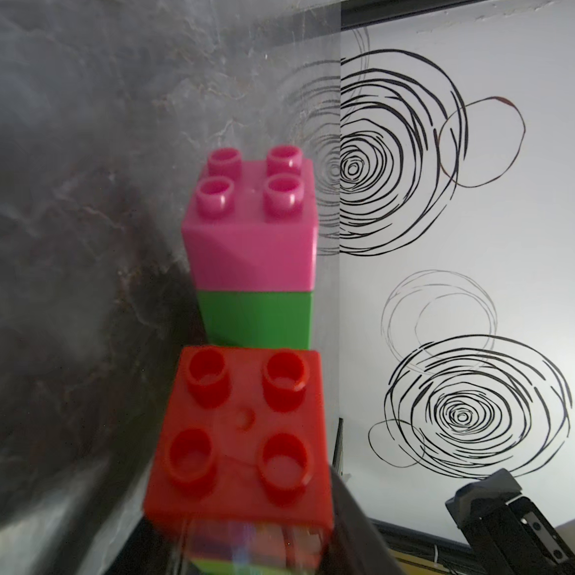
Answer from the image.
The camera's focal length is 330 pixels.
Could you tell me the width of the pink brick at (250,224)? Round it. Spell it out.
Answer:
three centimetres
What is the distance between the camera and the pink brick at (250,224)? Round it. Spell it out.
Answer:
seven centimetres
